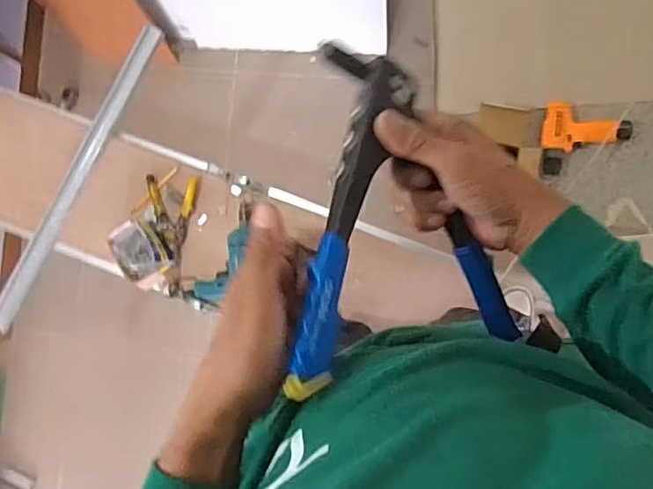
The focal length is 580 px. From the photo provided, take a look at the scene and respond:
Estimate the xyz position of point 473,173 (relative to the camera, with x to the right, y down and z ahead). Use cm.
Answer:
(10.6, -5.1, 41.8)

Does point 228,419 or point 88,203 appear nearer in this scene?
point 228,419

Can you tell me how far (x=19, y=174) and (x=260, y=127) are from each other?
3.196 ft

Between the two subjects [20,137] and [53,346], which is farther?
[53,346]

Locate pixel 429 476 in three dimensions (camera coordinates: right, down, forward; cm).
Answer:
(5.2, 11.6, 28.9)

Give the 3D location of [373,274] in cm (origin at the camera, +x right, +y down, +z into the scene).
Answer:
(11.8, 7.6, 144.1)

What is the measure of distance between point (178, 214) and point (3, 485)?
5.485 feet

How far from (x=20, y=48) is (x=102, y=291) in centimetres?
100.6

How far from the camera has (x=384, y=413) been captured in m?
0.328

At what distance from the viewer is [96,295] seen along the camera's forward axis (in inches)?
82.62

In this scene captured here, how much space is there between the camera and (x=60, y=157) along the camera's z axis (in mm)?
1493

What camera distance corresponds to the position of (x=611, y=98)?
4.677 feet

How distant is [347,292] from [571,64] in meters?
0.807

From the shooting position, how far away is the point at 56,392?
2265mm

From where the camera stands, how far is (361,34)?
210.3 centimetres

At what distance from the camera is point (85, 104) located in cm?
219.7

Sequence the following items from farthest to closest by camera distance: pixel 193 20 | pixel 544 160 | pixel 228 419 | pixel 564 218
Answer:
pixel 193 20 → pixel 544 160 → pixel 564 218 → pixel 228 419

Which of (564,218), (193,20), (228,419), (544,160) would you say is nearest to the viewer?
(228,419)

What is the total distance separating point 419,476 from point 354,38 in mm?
2010

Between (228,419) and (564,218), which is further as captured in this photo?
(564,218)

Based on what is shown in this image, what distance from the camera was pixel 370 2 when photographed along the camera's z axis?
1957 millimetres

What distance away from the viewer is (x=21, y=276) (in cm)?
145.7

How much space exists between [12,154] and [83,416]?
127.7 cm
